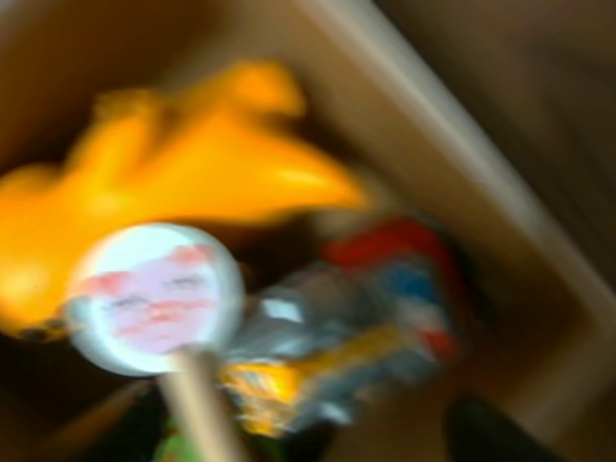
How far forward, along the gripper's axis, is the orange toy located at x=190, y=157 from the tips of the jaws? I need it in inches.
3.7
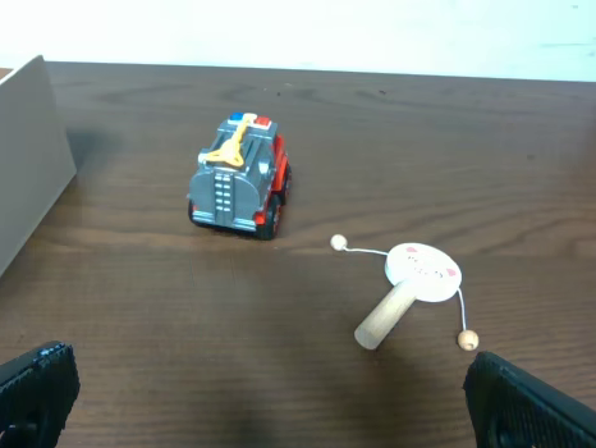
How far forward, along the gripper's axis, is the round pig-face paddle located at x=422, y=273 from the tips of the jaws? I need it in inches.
6.5
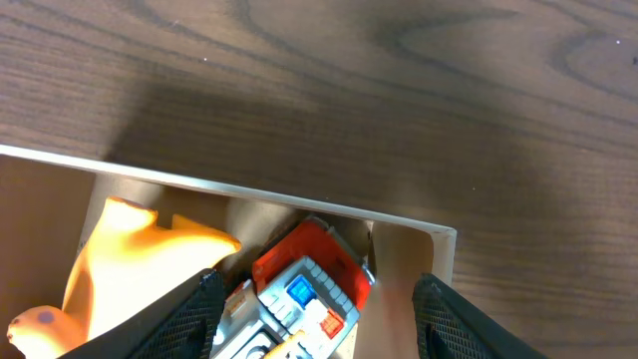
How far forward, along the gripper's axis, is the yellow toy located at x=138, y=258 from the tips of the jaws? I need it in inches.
1.9
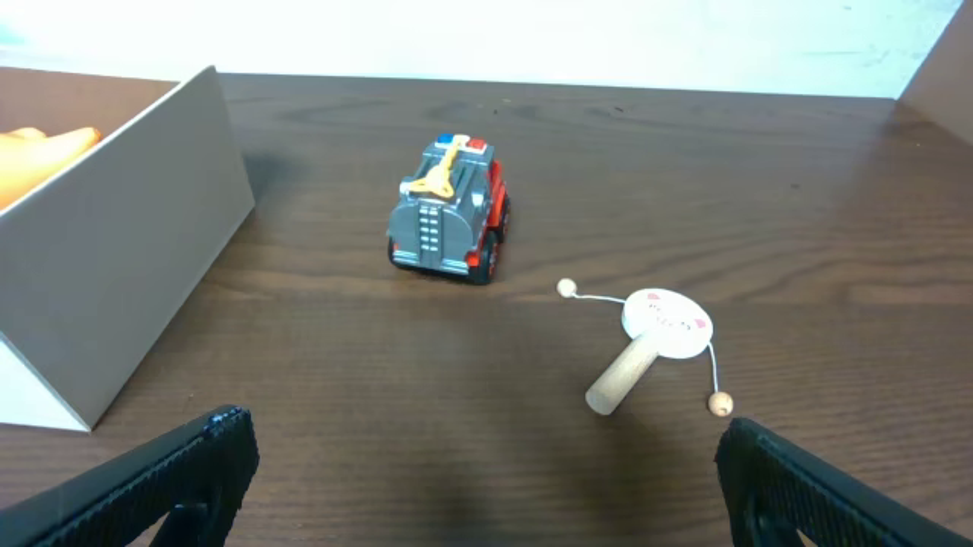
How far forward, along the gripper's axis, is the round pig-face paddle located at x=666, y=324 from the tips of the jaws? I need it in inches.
6.5
